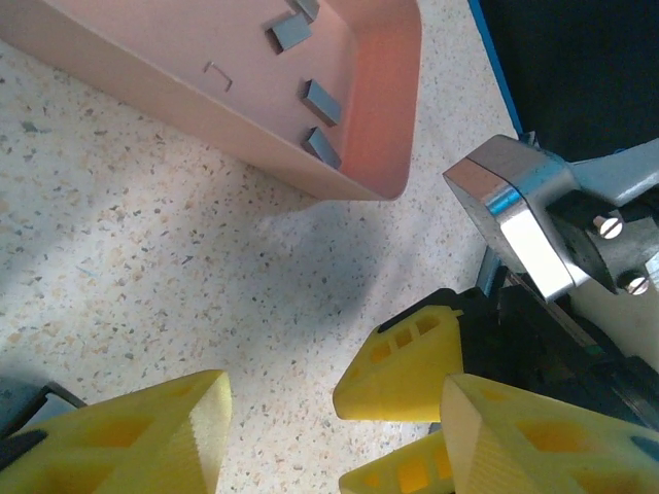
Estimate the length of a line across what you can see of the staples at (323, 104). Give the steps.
Physical size ≈ 2.8 cm
Edge pixels: (305, 87), (340, 121)
Size in pixels = √((340 − 305)² + (121 − 87)²) = 49 px
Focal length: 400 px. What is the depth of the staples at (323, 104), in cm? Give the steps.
Depth = focal length × physical size / size in pixels = 400 × 2.8 / 49 = 22.9 cm
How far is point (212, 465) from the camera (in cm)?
8.2
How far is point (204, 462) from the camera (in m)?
0.08
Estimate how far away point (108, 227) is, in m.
0.14
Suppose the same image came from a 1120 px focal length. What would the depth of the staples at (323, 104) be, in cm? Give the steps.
Depth = focal length × physical size / size in pixels = 1120 × 2.8 / 49 = 64.0 cm
